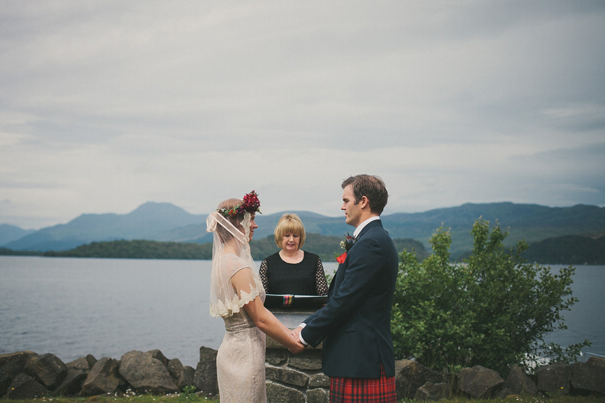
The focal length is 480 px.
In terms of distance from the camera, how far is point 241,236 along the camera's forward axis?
382 centimetres

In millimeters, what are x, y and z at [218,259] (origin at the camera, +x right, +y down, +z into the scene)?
(-666, 461, 3775)

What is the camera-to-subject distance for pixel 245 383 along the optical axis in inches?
148

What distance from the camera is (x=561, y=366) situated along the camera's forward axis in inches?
303

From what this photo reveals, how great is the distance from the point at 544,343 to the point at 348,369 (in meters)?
7.48

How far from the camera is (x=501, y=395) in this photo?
7633 mm

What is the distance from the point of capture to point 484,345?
29.1 ft

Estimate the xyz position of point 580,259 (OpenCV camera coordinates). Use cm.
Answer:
(3306, 693, 5669)

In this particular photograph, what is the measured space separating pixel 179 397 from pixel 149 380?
34.4 inches

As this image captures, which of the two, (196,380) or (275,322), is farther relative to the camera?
(196,380)

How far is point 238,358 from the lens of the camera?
377 cm

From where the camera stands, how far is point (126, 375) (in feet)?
28.3

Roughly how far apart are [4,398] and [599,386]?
372 inches

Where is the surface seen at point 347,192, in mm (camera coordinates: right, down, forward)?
(340, -64, 3600)

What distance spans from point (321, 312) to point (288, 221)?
8.13 feet

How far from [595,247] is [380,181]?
67355 mm

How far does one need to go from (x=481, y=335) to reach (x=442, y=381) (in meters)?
1.23

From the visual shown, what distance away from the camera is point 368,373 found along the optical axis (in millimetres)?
3273

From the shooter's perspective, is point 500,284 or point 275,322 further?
point 500,284

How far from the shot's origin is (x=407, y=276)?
930cm

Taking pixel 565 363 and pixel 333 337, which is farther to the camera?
pixel 565 363
